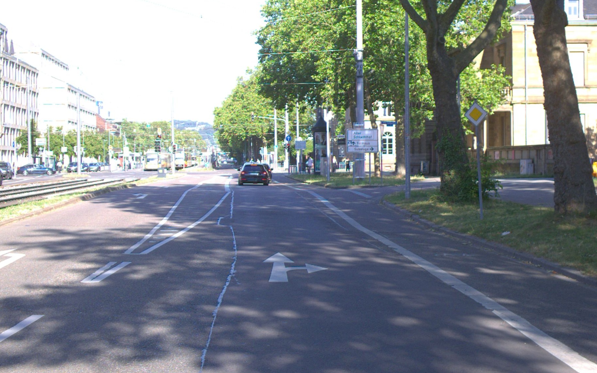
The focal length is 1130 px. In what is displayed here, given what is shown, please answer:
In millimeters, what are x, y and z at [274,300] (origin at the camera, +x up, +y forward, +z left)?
(-1260, 12615, 269)

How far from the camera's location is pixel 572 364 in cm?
898

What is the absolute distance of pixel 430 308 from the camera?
483 inches

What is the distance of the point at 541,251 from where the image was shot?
19330 millimetres

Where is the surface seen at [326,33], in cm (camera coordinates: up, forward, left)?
(893, 6660, -166)

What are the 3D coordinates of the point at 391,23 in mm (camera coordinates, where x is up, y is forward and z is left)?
(9181, 64037, -5258)

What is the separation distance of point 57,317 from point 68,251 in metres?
7.77

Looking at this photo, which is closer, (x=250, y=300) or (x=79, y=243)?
(x=250, y=300)

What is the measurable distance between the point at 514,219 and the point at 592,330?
15179mm

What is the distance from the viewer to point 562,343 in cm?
1006

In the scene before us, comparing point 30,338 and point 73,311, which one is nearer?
point 30,338

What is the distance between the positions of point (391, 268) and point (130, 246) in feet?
17.4

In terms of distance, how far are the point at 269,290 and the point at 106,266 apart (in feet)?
11.8

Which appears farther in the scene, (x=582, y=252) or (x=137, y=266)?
(x=582, y=252)

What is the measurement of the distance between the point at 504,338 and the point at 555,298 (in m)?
3.60

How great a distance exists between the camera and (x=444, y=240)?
24.1 m

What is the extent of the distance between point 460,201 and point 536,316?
2201cm

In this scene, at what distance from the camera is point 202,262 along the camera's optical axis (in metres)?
17.5

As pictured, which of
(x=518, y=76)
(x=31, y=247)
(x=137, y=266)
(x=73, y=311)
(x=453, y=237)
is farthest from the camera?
(x=518, y=76)

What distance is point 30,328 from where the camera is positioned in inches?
407

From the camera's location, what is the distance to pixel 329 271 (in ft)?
53.4

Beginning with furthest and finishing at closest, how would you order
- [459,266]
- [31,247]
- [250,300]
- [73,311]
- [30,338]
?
[31,247], [459,266], [250,300], [73,311], [30,338]

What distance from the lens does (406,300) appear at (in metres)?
12.9
